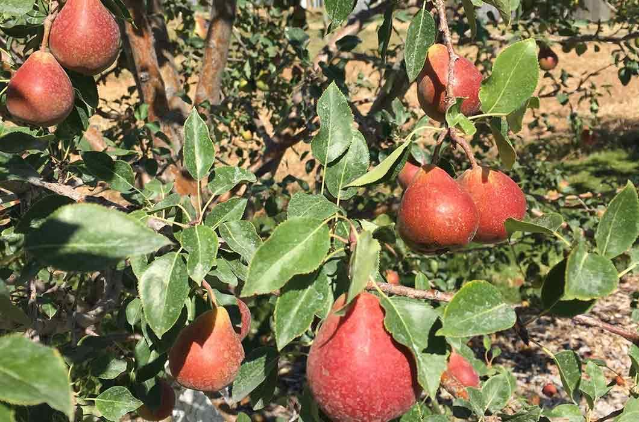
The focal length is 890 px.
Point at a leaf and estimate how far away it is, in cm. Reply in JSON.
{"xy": [90, 238], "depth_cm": 55.4}
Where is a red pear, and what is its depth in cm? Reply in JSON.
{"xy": [436, 213], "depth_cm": 72.0}
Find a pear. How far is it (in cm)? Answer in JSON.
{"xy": [207, 352], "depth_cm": 77.8}
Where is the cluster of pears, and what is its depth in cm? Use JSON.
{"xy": [455, 208], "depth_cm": 72.1}
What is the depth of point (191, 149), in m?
0.813
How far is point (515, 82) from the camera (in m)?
0.724
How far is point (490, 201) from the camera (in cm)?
76.4
